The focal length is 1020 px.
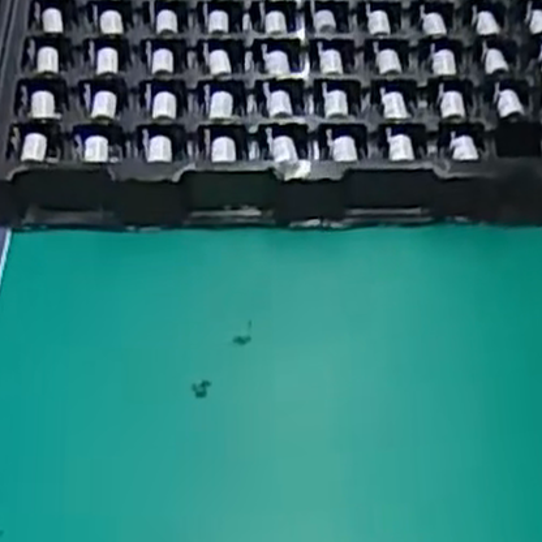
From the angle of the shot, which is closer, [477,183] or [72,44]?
[477,183]

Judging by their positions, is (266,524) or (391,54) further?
(391,54)

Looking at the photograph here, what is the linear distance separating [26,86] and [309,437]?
25.4 centimetres

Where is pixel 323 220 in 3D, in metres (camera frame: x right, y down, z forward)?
(0.028, -0.026, 0.545)

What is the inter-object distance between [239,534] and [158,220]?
0.180 metres

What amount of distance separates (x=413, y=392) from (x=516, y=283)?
0.272 feet

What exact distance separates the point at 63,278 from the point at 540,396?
244mm

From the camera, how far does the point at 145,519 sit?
0.436 metres

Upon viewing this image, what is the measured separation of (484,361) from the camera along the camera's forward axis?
50.0 centimetres

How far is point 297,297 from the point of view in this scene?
51.7 cm

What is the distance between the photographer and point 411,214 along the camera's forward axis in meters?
0.545

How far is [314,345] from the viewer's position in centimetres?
50.5

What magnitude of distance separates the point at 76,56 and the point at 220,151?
11.0 cm

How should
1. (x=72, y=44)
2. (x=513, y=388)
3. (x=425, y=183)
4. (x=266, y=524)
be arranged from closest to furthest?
1. (x=266, y=524)
2. (x=513, y=388)
3. (x=425, y=183)
4. (x=72, y=44)

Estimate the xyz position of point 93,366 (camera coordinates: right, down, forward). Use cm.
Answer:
(-8.4, 4.6, 48.9)

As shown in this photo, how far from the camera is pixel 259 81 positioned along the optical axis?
0.585m

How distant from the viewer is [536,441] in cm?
47.5

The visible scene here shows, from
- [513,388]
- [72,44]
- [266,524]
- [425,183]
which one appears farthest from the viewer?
[72,44]

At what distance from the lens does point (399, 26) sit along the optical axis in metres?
0.624

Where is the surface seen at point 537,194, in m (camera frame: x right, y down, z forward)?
(0.142, -0.040, 0.543)

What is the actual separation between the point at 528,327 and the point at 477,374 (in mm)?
37

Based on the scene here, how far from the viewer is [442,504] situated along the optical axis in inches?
17.92

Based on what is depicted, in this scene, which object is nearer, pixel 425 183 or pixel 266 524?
pixel 266 524
